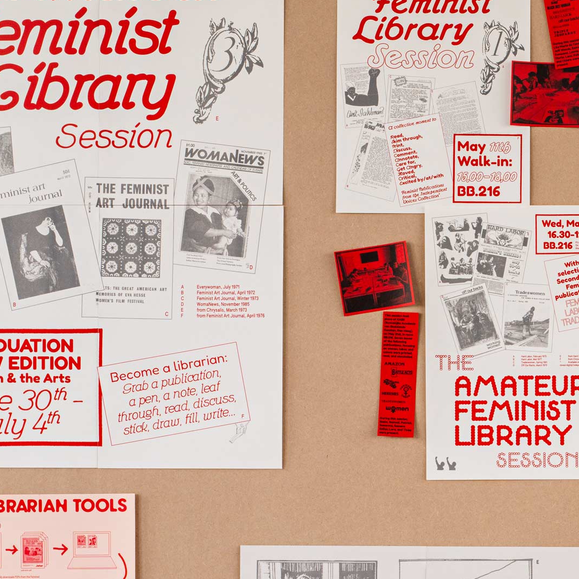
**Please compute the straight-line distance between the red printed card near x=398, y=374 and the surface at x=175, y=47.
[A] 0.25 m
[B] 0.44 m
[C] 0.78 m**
[B] 0.44 m

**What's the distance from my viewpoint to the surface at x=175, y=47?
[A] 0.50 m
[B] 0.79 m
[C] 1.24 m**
[C] 1.24 m

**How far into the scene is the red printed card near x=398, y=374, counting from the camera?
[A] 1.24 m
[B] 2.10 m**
[A] 1.24 m

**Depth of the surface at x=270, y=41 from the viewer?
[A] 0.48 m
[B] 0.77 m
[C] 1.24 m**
[C] 1.24 m

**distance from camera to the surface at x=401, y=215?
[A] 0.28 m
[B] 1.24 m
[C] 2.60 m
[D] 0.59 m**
[B] 1.24 m

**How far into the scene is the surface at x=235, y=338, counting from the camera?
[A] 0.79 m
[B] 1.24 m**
[B] 1.24 m

